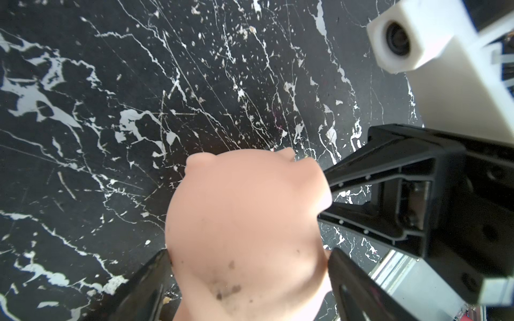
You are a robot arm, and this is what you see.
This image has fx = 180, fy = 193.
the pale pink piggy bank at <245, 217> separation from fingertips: 2.7cm
